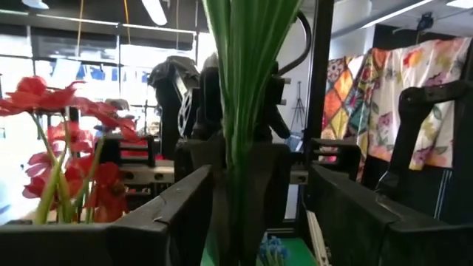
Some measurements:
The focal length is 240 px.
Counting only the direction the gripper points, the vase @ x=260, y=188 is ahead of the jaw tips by 1 centimeter.
